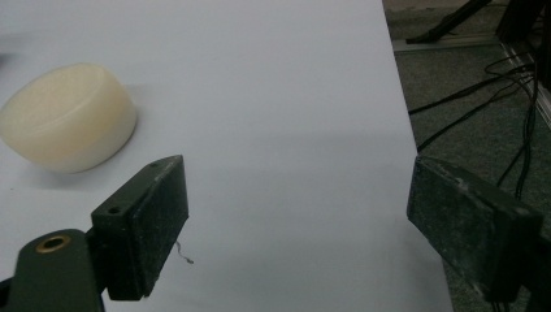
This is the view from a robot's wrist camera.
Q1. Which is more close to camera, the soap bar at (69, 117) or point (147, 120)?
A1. soap bar at (69, 117)

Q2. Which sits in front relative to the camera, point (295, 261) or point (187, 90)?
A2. point (295, 261)

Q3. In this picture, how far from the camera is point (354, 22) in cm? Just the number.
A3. 19.6

